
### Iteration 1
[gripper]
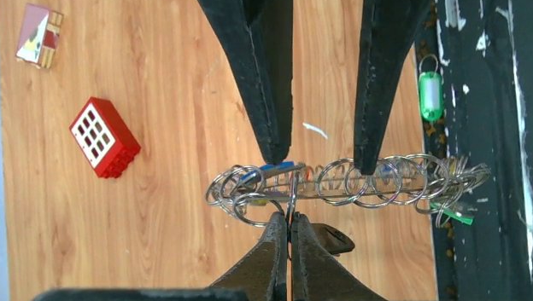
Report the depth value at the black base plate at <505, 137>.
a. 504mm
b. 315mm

b


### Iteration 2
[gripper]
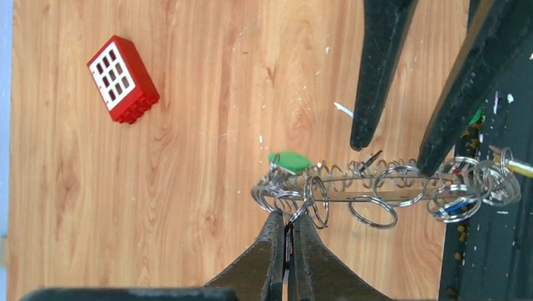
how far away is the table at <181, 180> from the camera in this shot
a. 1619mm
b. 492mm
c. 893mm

b

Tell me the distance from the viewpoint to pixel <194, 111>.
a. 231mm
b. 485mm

b

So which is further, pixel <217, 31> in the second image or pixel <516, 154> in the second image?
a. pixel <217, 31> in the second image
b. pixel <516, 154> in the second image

a


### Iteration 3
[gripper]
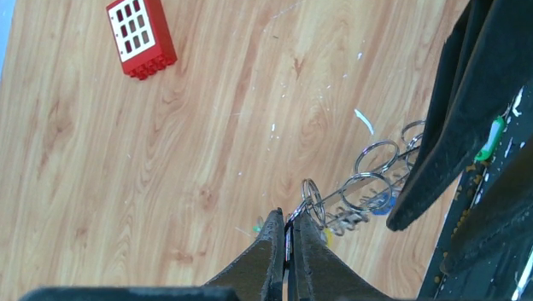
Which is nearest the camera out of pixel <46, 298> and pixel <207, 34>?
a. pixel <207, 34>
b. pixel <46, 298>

b

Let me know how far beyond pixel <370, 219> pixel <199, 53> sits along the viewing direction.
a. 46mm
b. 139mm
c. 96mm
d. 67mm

c


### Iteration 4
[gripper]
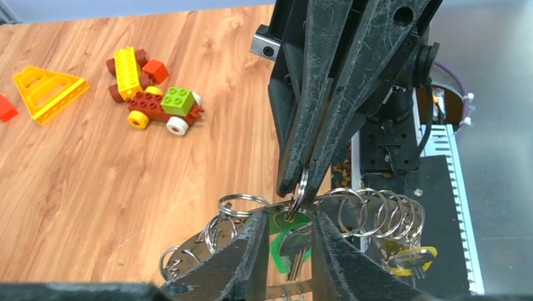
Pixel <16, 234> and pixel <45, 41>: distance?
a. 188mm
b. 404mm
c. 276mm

b

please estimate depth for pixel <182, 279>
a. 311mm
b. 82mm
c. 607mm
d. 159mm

b

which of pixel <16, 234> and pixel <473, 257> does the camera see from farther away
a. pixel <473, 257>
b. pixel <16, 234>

b

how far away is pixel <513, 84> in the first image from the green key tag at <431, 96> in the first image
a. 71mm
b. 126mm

a

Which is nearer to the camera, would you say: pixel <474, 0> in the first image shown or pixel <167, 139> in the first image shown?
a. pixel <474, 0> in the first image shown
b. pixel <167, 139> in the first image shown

a


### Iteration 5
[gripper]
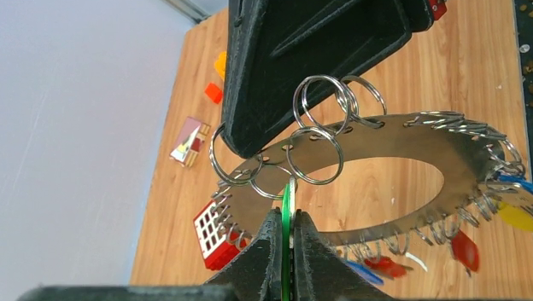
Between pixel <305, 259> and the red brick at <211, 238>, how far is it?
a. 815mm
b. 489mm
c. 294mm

b


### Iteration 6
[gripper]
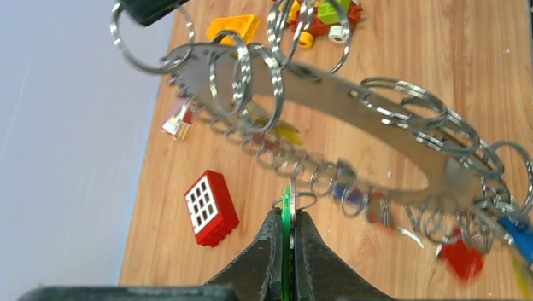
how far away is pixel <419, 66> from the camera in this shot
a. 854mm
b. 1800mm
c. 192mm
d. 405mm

d

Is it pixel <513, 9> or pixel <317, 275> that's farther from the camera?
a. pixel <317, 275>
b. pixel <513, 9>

b

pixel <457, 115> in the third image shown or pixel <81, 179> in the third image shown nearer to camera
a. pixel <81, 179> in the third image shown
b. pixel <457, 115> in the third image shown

b

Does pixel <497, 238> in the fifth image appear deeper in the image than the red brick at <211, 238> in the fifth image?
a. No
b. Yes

a

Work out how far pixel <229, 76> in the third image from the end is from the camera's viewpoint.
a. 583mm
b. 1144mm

a

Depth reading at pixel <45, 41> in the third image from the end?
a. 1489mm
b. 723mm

b

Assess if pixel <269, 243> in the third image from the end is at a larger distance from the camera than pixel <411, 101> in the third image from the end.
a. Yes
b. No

b

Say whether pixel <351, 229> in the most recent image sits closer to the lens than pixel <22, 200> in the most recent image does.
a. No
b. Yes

b

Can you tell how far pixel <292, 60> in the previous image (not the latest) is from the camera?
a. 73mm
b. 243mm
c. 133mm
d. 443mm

c

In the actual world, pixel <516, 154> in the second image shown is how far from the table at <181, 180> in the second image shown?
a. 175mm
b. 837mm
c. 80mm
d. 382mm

d

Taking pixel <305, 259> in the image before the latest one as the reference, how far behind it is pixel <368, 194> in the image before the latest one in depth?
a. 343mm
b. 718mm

a

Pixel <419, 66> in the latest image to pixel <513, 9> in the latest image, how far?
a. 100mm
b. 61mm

a

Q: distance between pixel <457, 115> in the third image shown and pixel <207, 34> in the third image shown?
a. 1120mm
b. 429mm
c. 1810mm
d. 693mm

b

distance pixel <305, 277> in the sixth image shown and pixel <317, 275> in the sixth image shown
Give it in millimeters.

3mm

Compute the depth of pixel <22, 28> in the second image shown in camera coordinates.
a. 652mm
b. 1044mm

a

